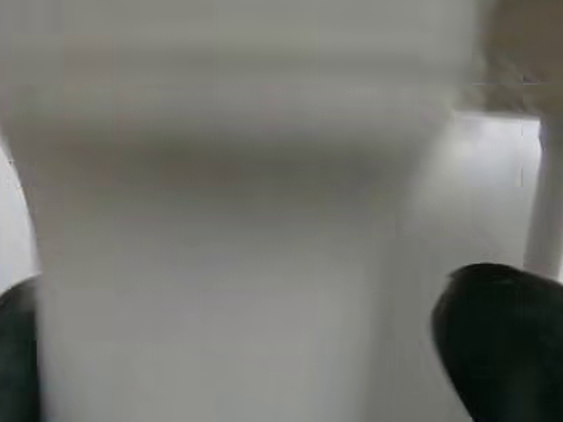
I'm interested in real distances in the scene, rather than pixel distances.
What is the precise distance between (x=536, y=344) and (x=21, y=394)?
5.5 cm

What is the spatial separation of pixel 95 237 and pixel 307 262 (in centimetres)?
1.9

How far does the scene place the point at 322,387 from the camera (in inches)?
2.50

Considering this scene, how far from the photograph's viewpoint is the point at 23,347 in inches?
2.60

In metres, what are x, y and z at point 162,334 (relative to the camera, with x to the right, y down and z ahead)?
(-0.011, 0.011, 0.058)

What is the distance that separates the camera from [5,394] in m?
0.061

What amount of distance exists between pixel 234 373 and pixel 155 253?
0.044 feet

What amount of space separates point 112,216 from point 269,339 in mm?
18

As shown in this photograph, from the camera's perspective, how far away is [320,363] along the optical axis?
6.3cm

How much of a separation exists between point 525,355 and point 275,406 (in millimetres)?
31

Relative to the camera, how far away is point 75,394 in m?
0.061

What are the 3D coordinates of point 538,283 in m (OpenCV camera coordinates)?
(0.030, 0.009, 0.080)

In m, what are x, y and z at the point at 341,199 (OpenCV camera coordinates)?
(0.005, -0.001, 0.060)

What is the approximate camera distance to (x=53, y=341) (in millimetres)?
63

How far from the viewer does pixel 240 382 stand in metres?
0.059

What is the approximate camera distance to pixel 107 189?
0.056 metres

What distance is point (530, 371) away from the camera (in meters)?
0.074
